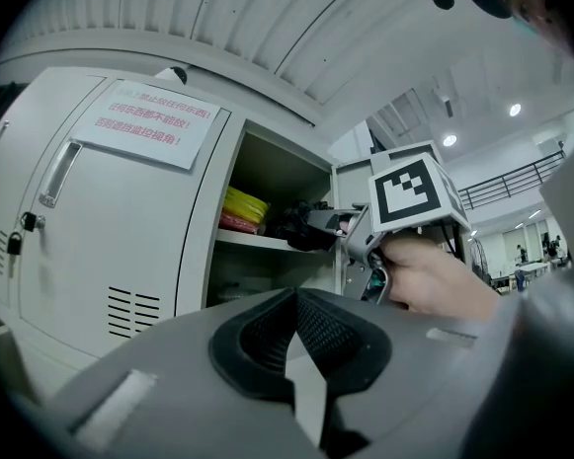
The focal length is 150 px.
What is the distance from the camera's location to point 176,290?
14.8 centimetres

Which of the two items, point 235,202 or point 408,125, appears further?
point 408,125

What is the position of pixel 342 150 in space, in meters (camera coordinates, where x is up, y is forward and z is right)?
(0.784, 1.305, 0.549)

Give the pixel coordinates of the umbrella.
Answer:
[296, 228]

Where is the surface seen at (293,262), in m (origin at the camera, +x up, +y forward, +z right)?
(-0.112, 0.504, 0.023)

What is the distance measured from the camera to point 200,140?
186 millimetres

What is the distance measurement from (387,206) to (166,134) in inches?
11.54

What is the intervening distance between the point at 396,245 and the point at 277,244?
8.28 inches

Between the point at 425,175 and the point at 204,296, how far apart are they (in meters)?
0.27

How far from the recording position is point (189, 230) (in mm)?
168

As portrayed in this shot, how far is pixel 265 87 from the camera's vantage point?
0.78 metres

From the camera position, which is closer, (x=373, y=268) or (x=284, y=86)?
(x=373, y=268)

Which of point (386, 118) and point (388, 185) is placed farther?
point (386, 118)

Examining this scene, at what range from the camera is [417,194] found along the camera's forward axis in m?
0.09

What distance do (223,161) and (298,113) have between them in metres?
1.13

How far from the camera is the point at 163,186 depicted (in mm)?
155

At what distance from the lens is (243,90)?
767 mm

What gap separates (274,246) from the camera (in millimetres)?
287
